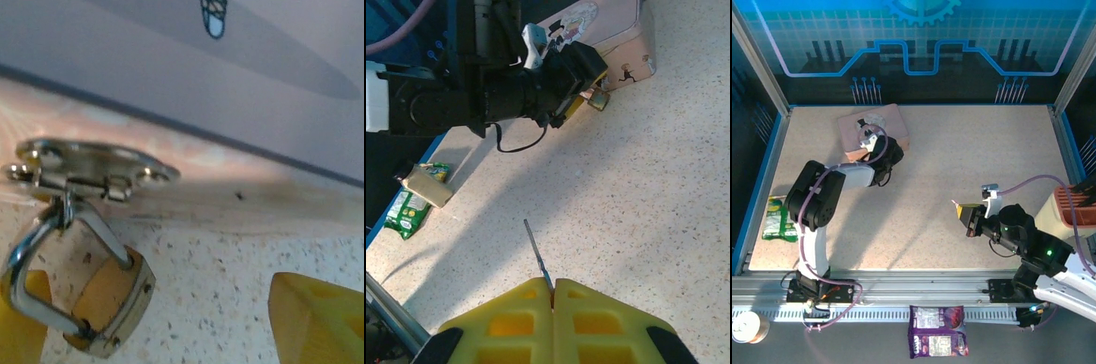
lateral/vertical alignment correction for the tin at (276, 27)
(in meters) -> right: 0.020; up: 0.064
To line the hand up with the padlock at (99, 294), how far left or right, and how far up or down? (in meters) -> left: 0.016; down: 0.008
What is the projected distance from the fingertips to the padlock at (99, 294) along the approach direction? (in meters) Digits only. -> 0.006
